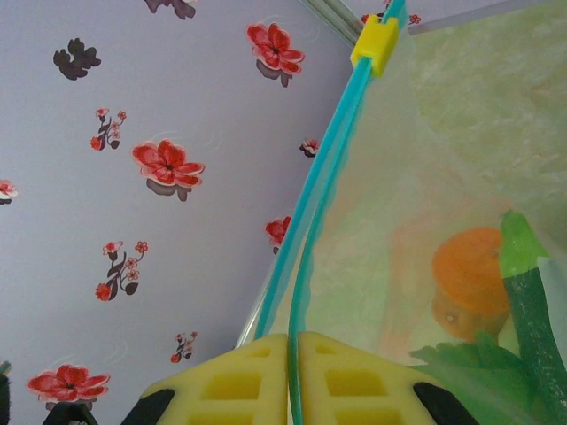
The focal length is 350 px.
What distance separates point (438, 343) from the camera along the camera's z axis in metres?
0.346

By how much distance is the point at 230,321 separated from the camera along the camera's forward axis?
694 millimetres

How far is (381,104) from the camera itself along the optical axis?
550 mm

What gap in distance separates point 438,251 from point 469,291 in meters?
0.059

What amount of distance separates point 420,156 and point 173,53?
40.0cm

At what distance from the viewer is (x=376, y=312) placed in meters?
0.420

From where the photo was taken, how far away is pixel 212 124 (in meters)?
0.586

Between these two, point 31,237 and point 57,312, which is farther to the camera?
point 57,312

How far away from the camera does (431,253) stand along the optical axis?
1.282 ft

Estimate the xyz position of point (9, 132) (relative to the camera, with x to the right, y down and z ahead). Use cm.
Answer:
(-37.2, -10.9, 45.9)

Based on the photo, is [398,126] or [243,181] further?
[243,181]

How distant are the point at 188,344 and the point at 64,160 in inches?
15.42

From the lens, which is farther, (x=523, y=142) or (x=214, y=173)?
(x=214, y=173)

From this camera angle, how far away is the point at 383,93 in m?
0.555

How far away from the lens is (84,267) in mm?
543

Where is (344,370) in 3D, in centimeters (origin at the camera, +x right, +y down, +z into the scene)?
(1.2, 3.2, 7.0)

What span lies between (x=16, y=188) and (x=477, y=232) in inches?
23.25
